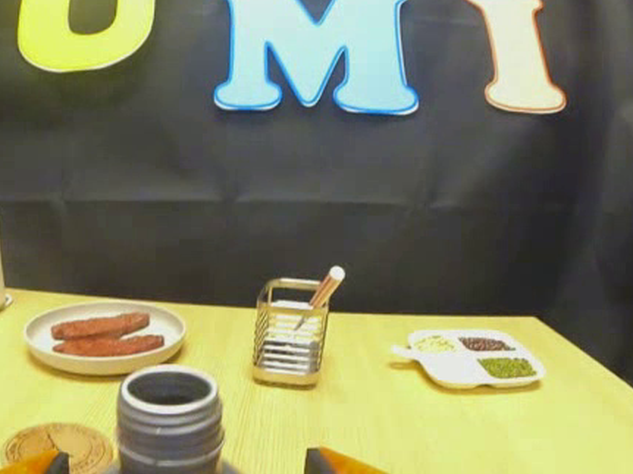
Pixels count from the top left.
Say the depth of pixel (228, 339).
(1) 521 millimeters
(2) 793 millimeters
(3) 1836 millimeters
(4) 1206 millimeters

(1) 521 millimeters

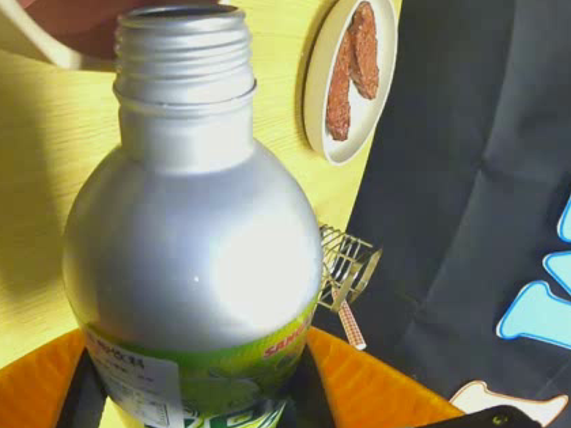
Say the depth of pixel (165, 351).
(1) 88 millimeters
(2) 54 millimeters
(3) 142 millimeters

(1) 88 millimeters

